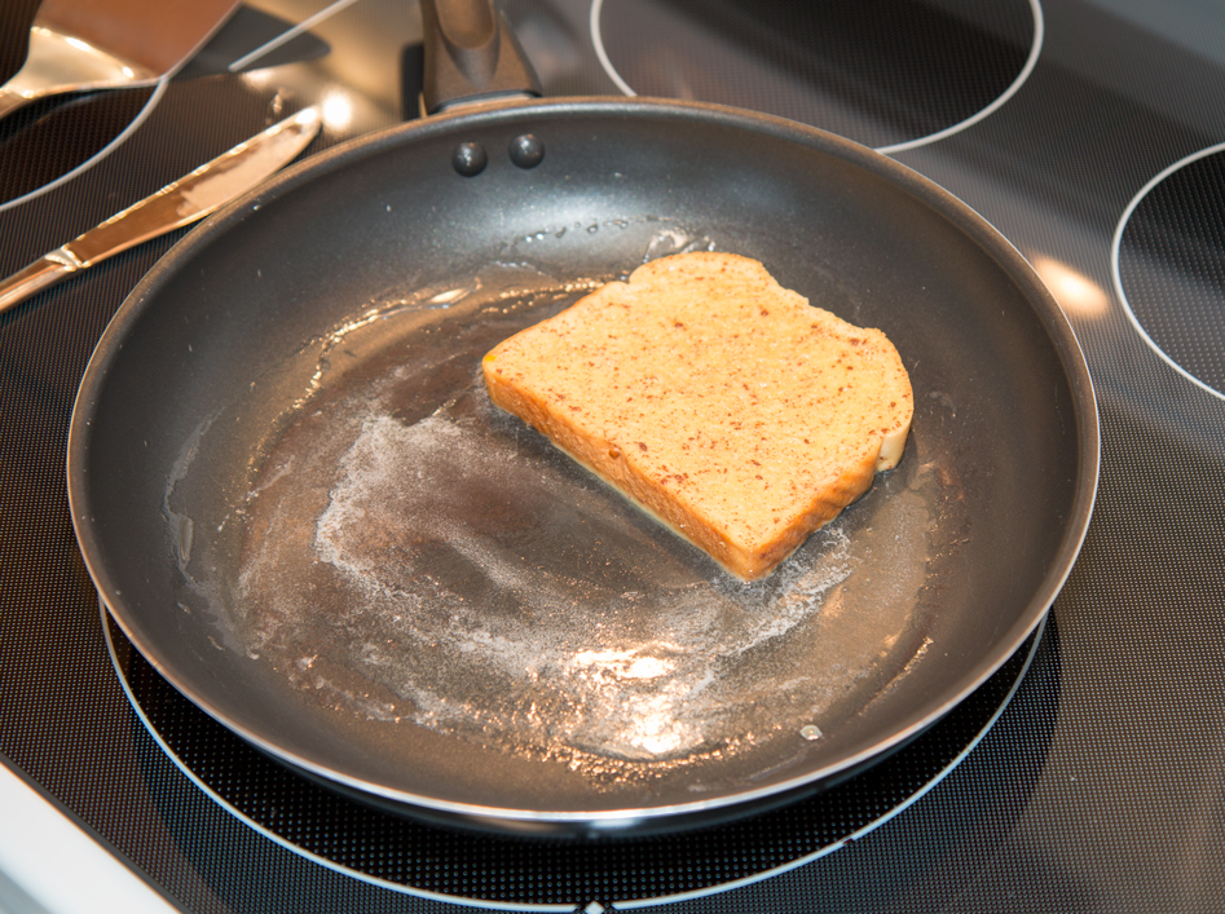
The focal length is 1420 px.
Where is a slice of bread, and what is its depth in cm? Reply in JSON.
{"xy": [712, 403], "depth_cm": 42.3}
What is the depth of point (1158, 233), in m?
0.460
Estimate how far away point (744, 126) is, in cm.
46.2
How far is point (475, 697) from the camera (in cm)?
37.6
